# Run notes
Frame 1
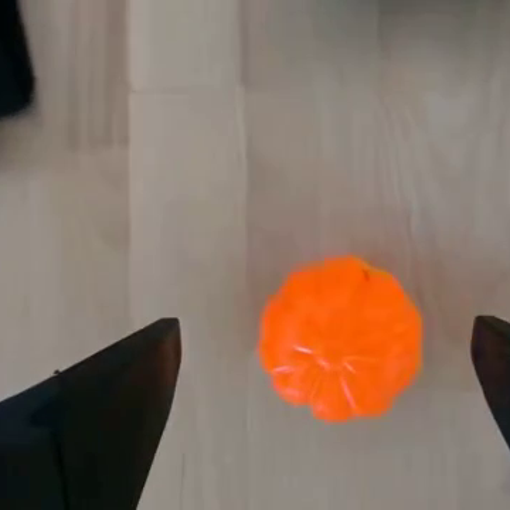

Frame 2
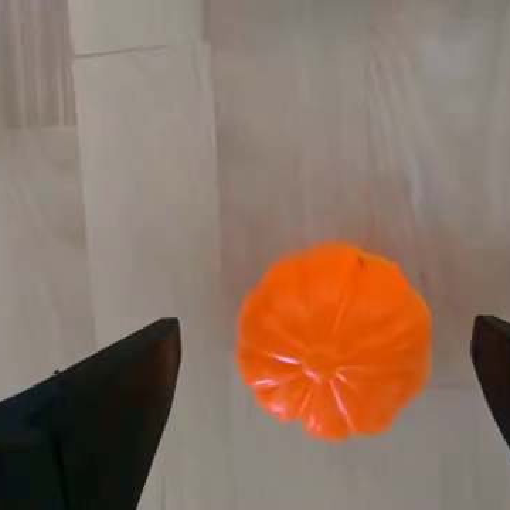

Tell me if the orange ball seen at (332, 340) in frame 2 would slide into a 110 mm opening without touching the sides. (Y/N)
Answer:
Y
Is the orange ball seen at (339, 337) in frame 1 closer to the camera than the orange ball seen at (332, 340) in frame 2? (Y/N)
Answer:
N
